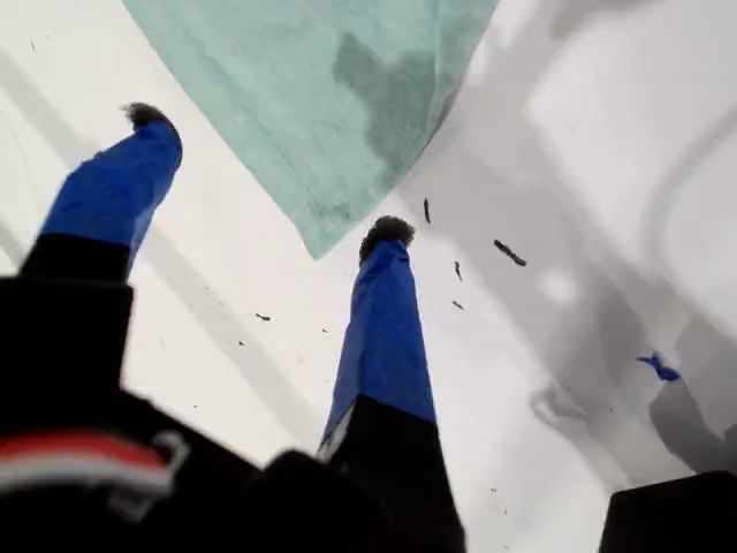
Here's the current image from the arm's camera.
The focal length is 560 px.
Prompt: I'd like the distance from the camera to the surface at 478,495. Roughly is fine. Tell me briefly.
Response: The camera is 11 inches from the surface at 478,495.

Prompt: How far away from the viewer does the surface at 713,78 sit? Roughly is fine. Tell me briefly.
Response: It's roughly 7 inches from the lens.

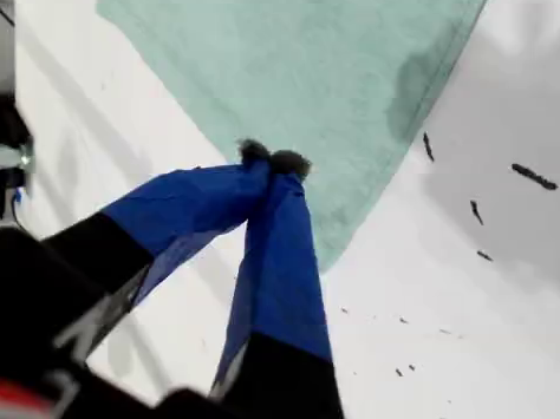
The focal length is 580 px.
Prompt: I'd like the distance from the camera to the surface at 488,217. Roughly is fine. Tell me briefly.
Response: The camera is 9 inches from the surface at 488,217.

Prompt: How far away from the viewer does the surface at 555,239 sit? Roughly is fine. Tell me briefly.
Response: It's roughly 8 inches from the lens.

